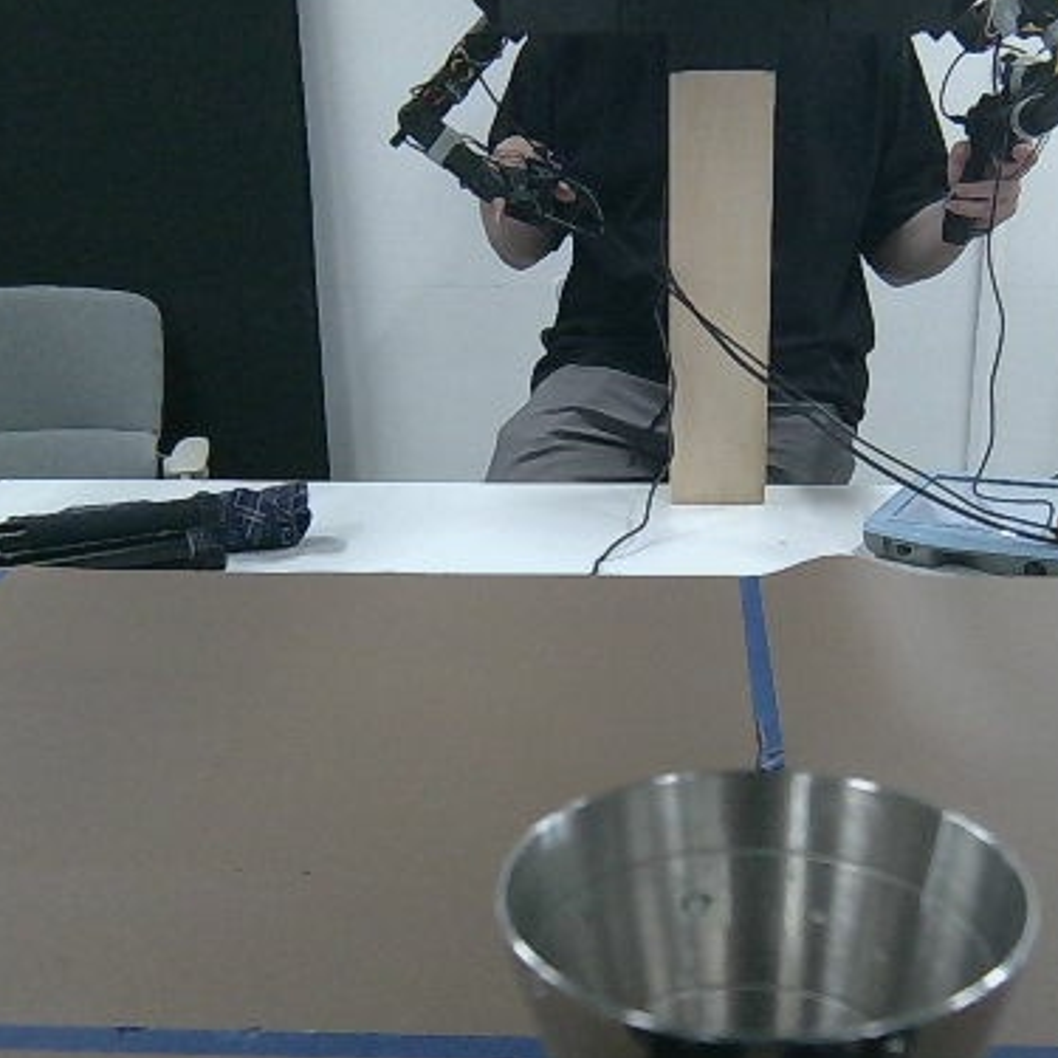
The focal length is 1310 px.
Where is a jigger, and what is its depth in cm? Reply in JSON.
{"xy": [771, 963], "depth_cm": 21.3}
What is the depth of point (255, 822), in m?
0.431
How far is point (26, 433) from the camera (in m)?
2.283
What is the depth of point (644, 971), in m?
0.209
